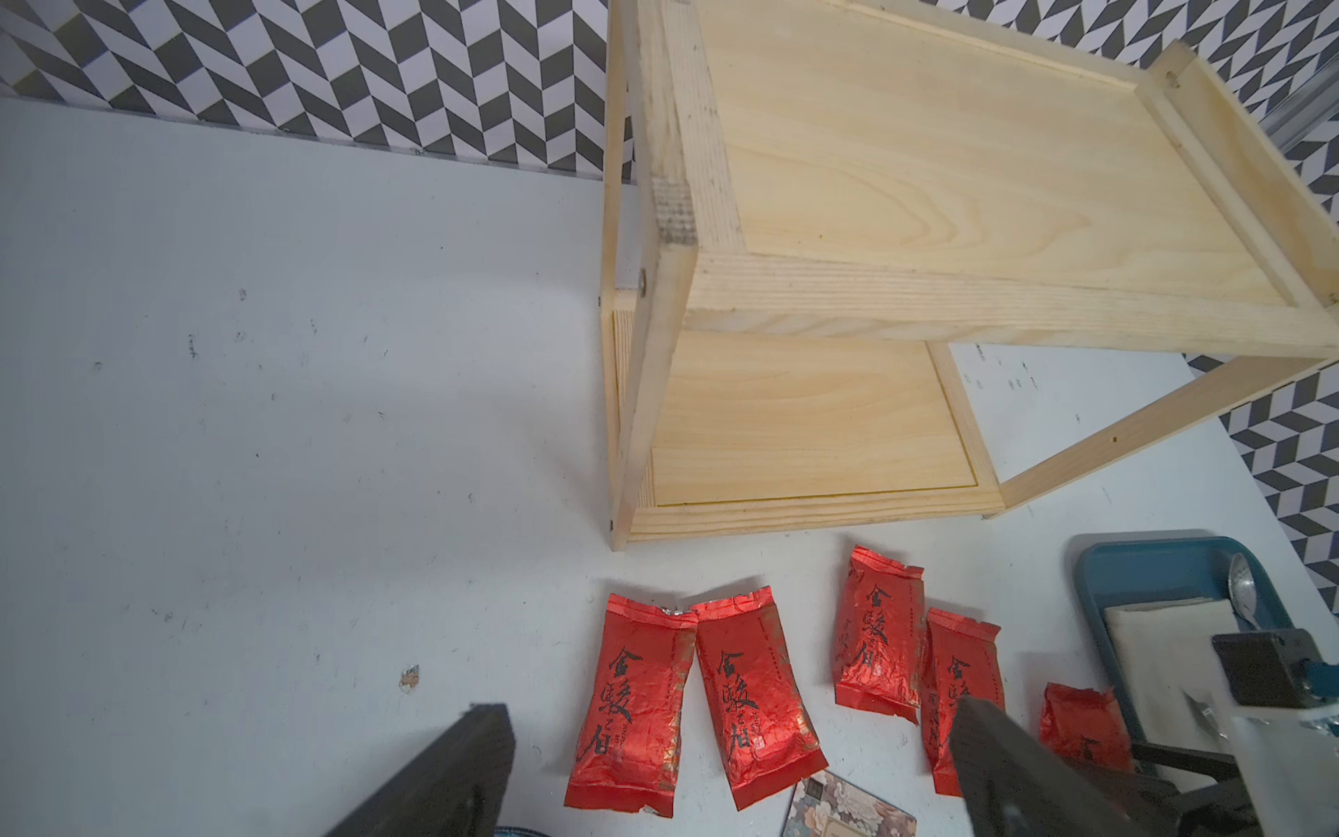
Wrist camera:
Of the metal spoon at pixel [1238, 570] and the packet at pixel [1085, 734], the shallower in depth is the packet.
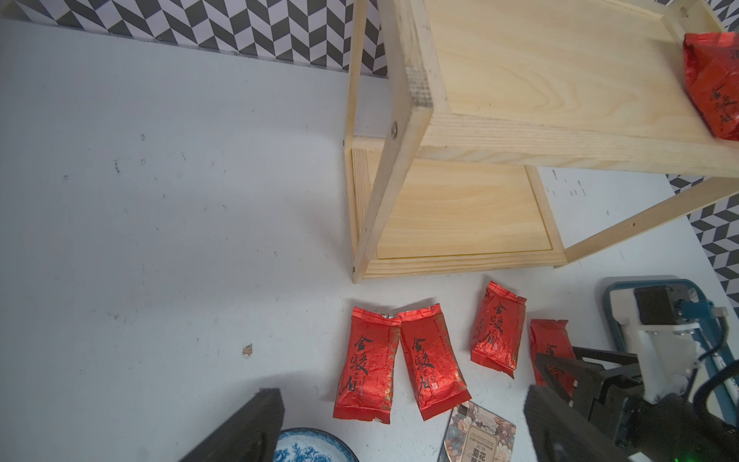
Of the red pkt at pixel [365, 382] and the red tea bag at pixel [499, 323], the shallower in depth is the red pkt.
